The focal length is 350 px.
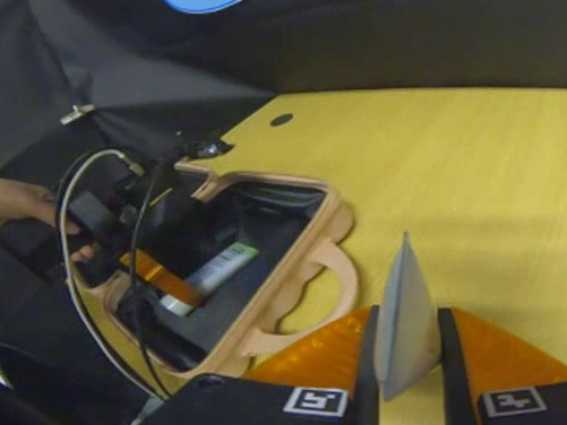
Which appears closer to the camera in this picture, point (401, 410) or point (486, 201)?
point (401, 410)

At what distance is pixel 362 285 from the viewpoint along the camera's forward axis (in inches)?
13.22

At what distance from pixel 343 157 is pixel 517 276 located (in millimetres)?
335

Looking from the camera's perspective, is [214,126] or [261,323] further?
[214,126]

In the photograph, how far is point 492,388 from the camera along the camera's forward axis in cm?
6.9

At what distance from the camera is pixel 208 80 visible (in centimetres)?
74.3

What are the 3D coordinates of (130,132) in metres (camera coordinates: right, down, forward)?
(-0.420, -0.213, 0.786)

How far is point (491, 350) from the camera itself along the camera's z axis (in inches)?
3.58

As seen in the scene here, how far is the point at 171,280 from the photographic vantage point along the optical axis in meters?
0.37

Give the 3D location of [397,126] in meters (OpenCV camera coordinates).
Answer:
(0.178, -0.158, 0.512)

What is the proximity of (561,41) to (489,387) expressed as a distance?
0.52m

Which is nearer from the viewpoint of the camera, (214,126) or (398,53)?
(398,53)

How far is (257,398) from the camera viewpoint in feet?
0.25

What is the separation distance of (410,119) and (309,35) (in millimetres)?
278

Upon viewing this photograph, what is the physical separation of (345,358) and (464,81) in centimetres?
58.0

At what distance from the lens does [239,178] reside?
0.48m

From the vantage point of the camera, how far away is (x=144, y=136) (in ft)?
2.64
